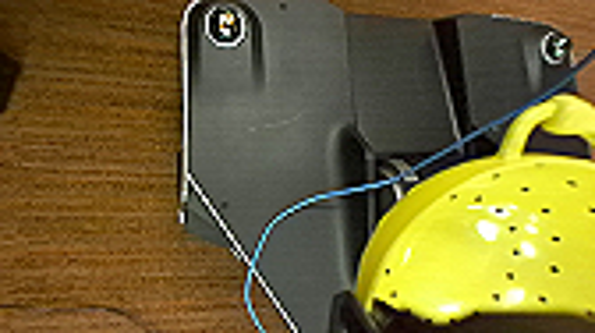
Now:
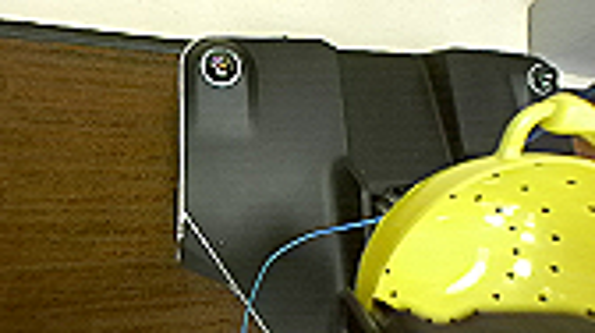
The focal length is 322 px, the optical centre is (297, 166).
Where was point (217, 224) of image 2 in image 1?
[221, 185]
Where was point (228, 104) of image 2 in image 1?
[232, 66]
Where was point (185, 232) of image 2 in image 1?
[189, 193]
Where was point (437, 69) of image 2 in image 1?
[447, 34]
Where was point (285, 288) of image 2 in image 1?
[287, 250]
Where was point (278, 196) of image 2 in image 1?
[281, 160]
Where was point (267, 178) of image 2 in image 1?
[271, 142]
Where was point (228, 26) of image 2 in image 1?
out of view
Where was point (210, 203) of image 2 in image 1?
[214, 166]
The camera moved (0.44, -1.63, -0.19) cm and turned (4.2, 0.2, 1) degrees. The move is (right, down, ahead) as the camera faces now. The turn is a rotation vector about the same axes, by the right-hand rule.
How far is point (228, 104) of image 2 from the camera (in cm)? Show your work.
Same point in image 1: (232, 66)
Lens distortion: small
With the camera's turn undone = (232, 66) rotated by (-4.2, -0.2, -1) degrees = (231, 92)
Shift in y = 92 − 104 = -12 px
Pixels from centre = 92 − 166 = -74 px
Depth = (focal length × move down − pixels from centre × move ahead) ÷ shift = (322 × (-1.63) − (-74) × (-0.19)) ÷ (-12) = (-524.86 − 14.06) ÷ (-12) = -538.92 ÷ (-12) = 44.9 cm
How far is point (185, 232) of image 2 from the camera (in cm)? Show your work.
Same point in image 1: (189, 193)
Lens distortion: small
With the camera's turn undone = (189, 193) rotated by (-4.2, -0.2, -1) degrees = (187, 219)
Shift in y = 219 − 232 = -13 px
Pixels from centre = 219 − 166 = 53 px
Depth = (focal length × move down − pixels from centre × move ahead) ÷ shift = (322 × (-1.63) − 53 × (-0.19)) ÷ (-13) = (-524.86 − (-10.07)) ÷ (-13) = -514.79 ÷ (-13) = 39.6 cm
